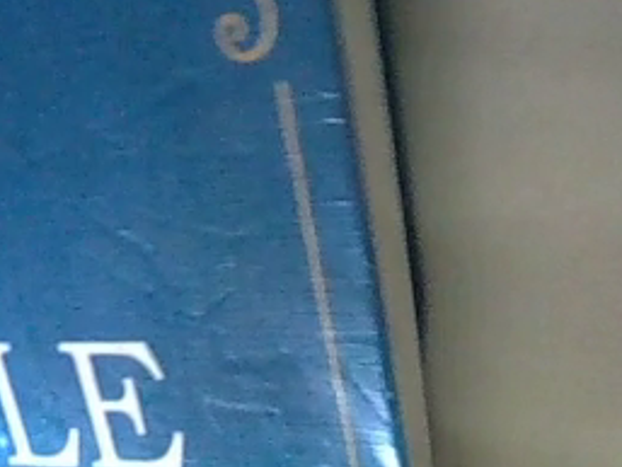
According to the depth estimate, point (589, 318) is 80 millimetres from the camera.
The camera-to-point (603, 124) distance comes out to 77 millimetres.
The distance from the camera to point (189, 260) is 82 millimetres.
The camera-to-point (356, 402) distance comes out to 80 millimetres.
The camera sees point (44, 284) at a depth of 87 millimetres.
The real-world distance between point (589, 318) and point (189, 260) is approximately 34 millimetres.
